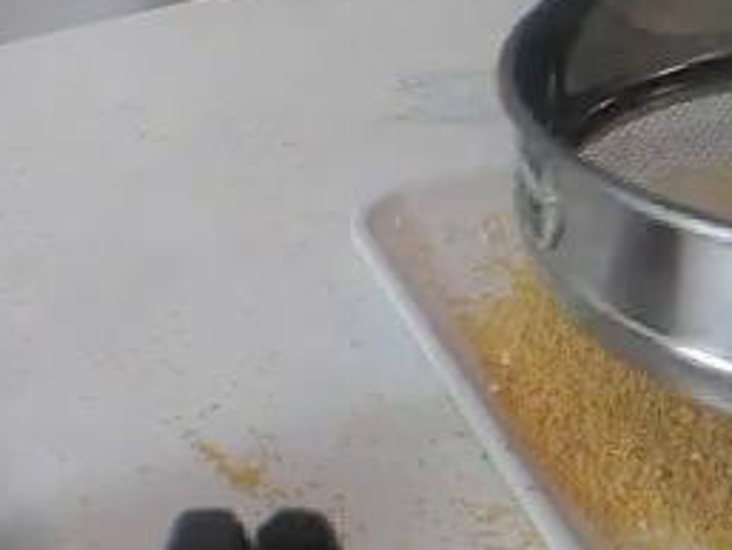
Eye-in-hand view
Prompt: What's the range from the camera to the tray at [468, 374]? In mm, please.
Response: 447 millimetres

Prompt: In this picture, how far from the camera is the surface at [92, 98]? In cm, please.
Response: 65.4 centimetres

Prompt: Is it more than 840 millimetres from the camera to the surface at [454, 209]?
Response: Nope

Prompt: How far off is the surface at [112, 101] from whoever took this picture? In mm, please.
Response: 653 millimetres

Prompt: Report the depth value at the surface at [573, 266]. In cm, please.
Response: 35.6 centimetres

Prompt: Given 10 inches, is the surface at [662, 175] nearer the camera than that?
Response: Nope

